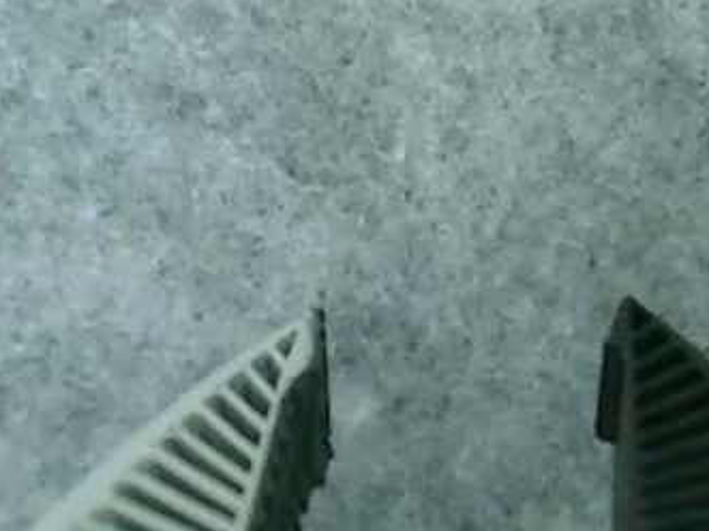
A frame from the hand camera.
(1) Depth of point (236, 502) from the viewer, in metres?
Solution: Approximately 0.096 m.
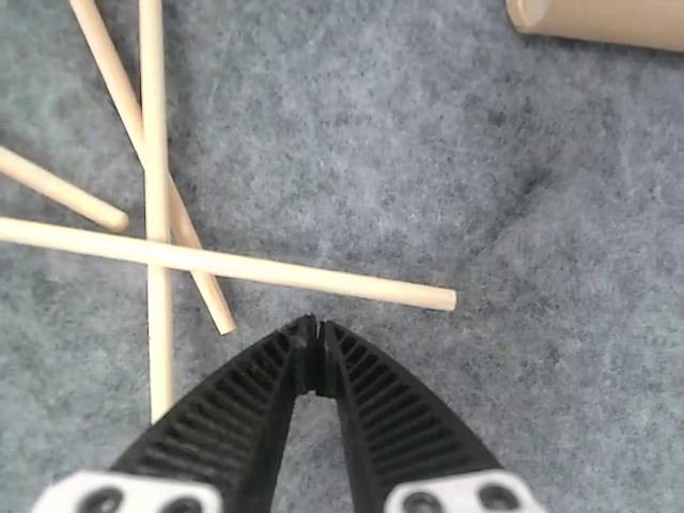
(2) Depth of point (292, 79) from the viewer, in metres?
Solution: Approximately 0.142 m.
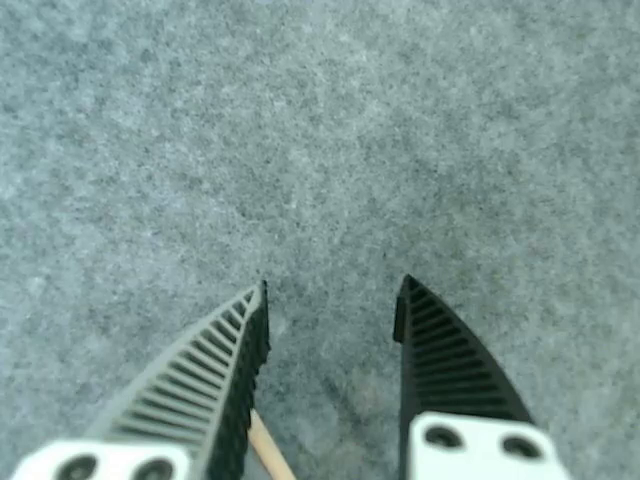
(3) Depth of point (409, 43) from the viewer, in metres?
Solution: Approximately 0.137 m.
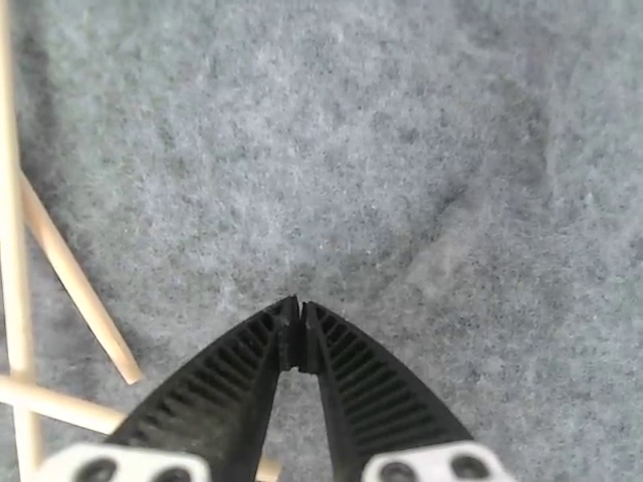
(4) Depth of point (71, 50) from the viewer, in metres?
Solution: Approximately 0.120 m.
